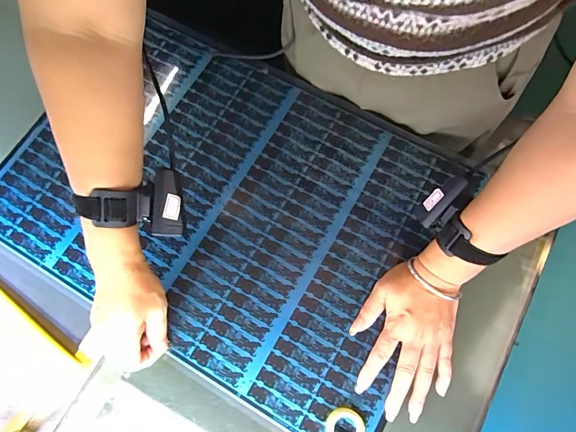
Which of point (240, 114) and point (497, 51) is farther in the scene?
point (240, 114)

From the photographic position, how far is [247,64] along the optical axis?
0.548 metres

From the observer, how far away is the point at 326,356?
1.327 feet

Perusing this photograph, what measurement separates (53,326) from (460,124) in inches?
22.63

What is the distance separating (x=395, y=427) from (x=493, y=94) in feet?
1.264

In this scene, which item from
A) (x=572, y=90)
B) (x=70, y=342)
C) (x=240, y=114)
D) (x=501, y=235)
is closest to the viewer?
(x=572, y=90)

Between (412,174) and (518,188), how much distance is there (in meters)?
0.201

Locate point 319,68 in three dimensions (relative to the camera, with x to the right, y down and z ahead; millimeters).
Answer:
(42, -193, 479)

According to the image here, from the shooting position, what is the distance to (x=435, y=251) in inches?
14.65

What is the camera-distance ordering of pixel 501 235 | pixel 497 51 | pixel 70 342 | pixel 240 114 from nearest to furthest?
pixel 501 235
pixel 497 51
pixel 70 342
pixel 240 114

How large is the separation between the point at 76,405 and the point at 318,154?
425 millimetres

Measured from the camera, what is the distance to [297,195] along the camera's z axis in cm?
47.3

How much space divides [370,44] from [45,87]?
0.293 metres

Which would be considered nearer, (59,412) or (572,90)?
(572,90)

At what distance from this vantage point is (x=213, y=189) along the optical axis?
481 mm

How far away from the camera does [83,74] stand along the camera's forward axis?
11.50 inches

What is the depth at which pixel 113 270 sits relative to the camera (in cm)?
35.7

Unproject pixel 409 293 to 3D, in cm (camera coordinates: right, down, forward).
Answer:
(13.5, 8.7, 39.0)

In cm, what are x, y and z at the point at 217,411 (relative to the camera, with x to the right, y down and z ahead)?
(-7.9, 22.0, 39.0)

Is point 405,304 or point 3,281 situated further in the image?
point 3,281

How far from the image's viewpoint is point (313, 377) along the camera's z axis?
39.8 centimetres

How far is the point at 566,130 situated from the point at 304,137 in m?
0.312

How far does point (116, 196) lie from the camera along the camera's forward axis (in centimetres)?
33.6
